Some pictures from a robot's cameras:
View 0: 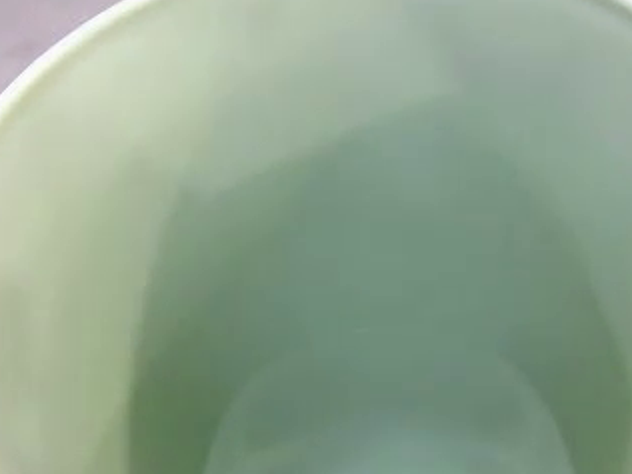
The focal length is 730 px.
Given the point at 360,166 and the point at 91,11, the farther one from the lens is the point at 91,11.
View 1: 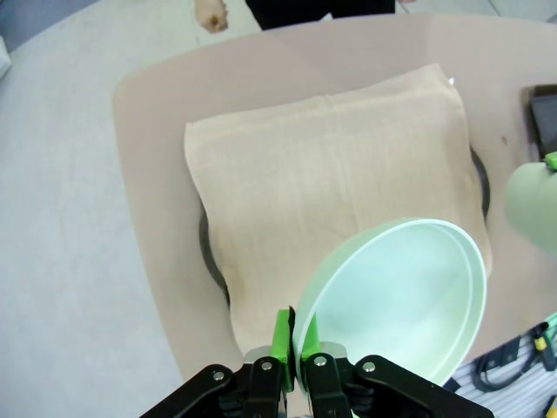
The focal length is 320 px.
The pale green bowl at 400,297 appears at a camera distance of 6.2 inches.
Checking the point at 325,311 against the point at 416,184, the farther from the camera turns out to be the point at 416,184.
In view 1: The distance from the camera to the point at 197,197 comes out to 16.8 inches.
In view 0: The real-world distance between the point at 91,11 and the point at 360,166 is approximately 92.3 inches.
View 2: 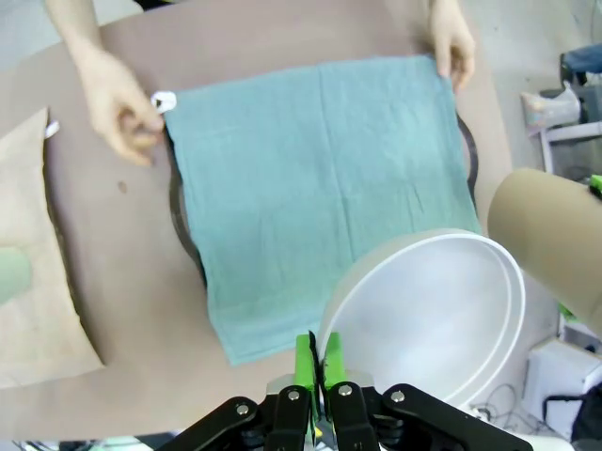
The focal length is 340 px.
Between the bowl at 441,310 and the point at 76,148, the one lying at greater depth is the point at 76,148.
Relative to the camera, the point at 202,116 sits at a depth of 15.5 inches.
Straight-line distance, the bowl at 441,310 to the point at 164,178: 13.7 inches.
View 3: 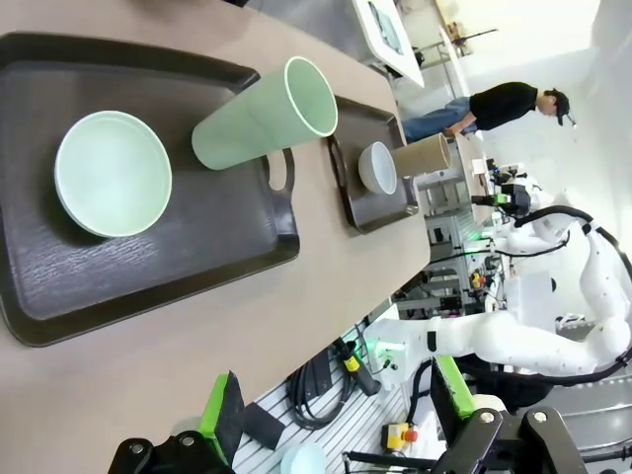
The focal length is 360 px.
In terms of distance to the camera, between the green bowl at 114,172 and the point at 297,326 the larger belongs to the point at 297,326.
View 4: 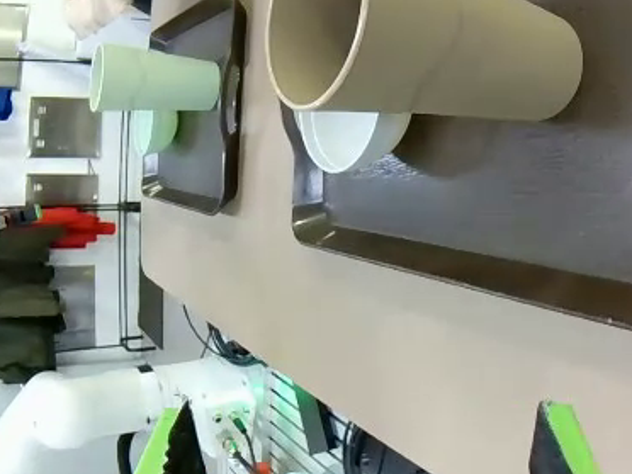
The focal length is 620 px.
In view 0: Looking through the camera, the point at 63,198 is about 4.3 inches away.
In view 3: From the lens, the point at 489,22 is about 144.0 inches away.
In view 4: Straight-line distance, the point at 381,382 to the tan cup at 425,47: 12.8 inches.
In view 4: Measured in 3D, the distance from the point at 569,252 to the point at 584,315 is 2.0 inches.
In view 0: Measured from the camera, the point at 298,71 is 4.9 inches away.
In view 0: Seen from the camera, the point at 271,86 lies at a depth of 4.9 inches.
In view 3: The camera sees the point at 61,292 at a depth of 10.7 inches.
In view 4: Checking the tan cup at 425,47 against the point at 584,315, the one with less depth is the tan cup at 425,47.
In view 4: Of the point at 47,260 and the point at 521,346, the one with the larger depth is the point at 47,260.
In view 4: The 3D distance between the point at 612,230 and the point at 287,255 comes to 14.9 inches.
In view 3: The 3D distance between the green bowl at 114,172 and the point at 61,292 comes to 5.1 inches.
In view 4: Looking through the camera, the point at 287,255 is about 25.0 inches away.
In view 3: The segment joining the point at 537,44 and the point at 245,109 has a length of 194.8 inches.
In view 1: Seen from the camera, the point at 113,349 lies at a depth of 48.2 inches.
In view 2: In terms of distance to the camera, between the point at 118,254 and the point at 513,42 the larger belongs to the point at 513,42.
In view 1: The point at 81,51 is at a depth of 46.6 inches.
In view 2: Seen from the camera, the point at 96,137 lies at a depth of 14.4 inches.
